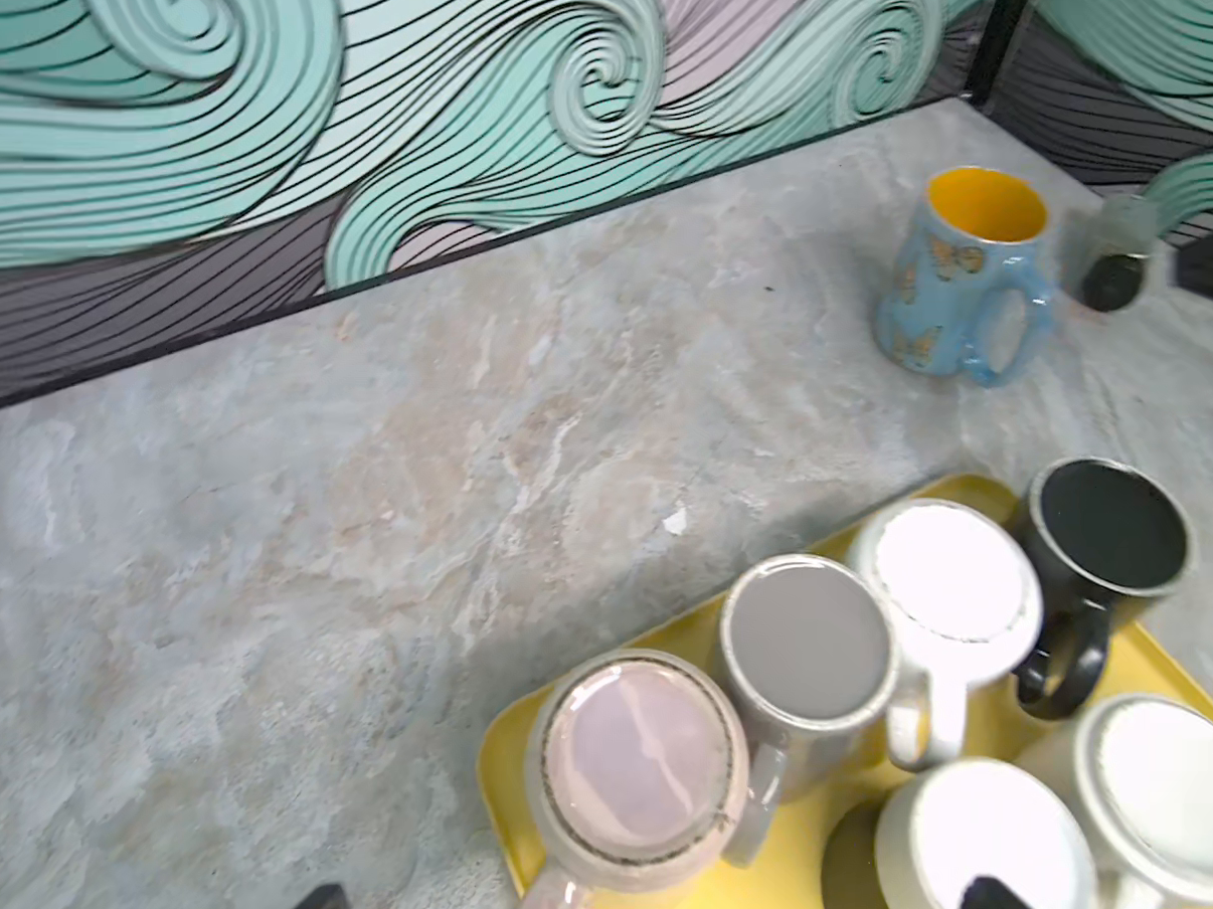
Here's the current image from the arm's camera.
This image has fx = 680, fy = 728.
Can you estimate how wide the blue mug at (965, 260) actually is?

10.3 centimetres

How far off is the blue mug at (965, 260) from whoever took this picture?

44.9 centimetres

